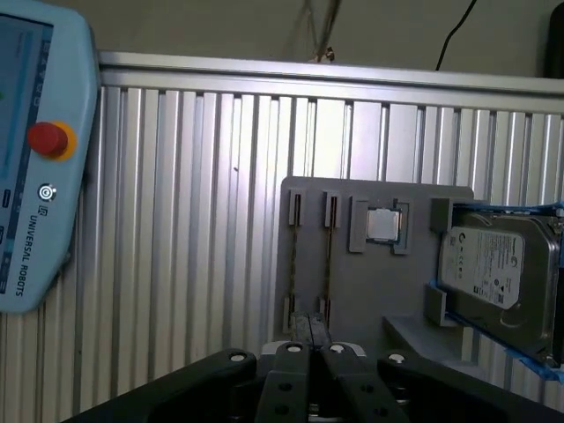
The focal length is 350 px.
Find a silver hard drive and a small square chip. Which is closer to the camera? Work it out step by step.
Silver hard drive: at (499, 264), depth ≈ 27.5 cm
Small square chip: at (382, 226), depth ≈ 35.9 cm
Depths: 27.5 < 35.9
Closer to the camera: silver hard drive
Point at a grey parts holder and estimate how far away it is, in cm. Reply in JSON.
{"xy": [370, 286], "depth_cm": 36.9}
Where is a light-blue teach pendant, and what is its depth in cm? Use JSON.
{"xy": [34, 159], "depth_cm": 32.5}
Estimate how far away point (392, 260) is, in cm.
36.9
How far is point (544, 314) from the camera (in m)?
0.230
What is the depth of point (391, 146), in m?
0.371
